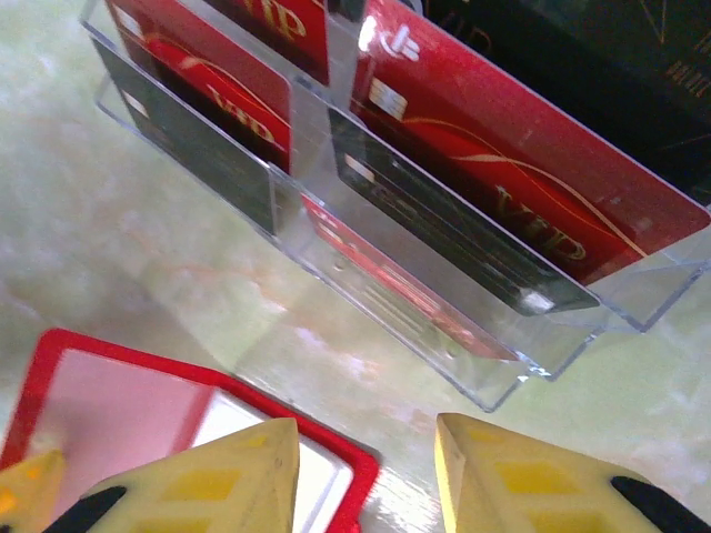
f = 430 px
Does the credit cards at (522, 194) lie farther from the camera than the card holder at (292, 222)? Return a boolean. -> False
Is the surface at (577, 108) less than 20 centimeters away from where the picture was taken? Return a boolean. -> True
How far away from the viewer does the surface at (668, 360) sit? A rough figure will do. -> 17 centimeters
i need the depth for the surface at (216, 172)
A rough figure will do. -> 18 centimeters
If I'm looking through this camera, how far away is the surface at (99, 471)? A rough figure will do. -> 22 centimeters
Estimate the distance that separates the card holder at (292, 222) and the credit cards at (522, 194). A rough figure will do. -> 11 centimeters
